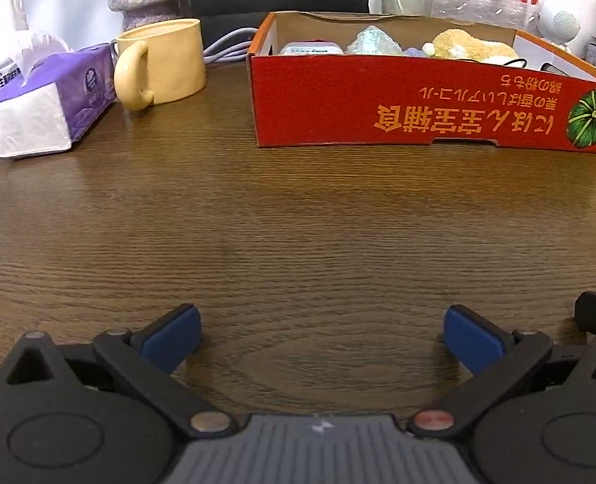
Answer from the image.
| the spot at (131, 242) camera range | 20.6 cm |
| spatial distance the spot at (466, 357) to the red cardboard box located at (433, 114) | 19.3 cm |
| the yellow mug located at (162, 60) behind the red cardboard box located at (433, 114) (depth) | 8.3 cm |
